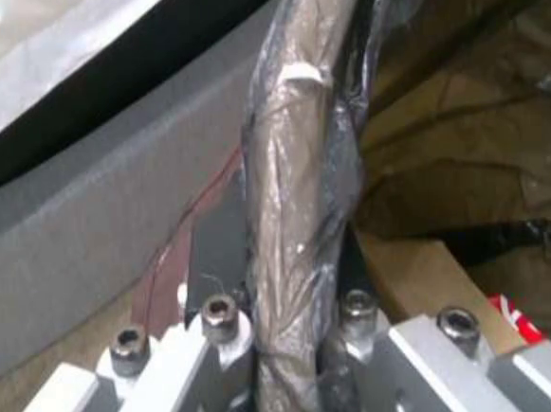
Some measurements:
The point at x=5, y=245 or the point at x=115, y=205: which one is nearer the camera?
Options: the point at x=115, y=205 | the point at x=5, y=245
the point at x=5, y=245

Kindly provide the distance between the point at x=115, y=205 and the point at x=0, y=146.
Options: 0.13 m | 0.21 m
0.13 m

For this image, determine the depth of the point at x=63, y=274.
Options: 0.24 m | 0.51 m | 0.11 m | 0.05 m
0.51 m

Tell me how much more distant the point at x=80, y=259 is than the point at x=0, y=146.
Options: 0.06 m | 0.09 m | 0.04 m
0.09 m

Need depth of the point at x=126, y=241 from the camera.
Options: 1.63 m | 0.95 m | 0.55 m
0.55 m

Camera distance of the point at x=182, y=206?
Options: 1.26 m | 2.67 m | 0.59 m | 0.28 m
0.59 m

